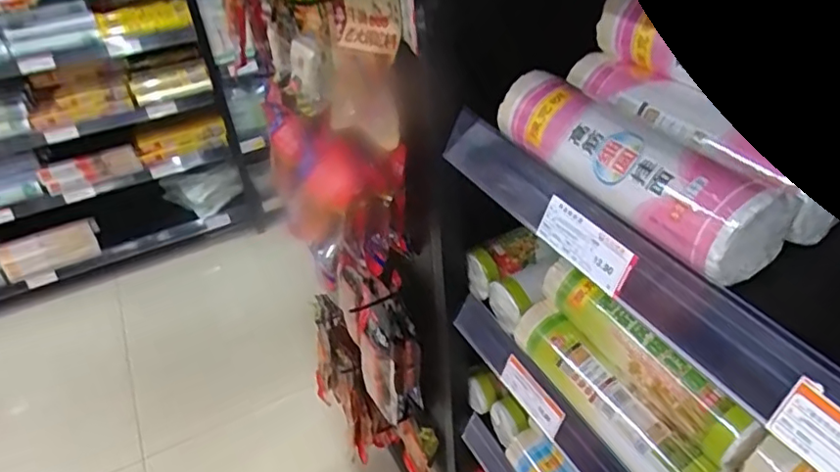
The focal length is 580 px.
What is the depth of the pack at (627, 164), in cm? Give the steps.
Endpoints: (498, 109), (778, 253)
Physical span ≈ 23.9 cm
Apparent span = sqrt((778 - 498)^2 + (253 - 109)^2) = 315 px
Distance from the camera = focal length * physical span / apparent span = 580 * 23.9 / 315 = 44.0 cm
